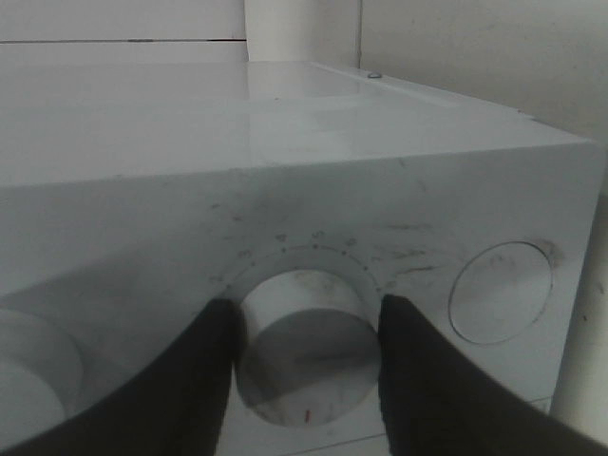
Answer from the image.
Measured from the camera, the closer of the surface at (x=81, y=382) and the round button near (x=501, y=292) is the surface at (x=81, y=382).
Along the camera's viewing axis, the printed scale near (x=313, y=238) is 12 centimetres out.
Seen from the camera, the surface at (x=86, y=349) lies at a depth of 12 centimetres.
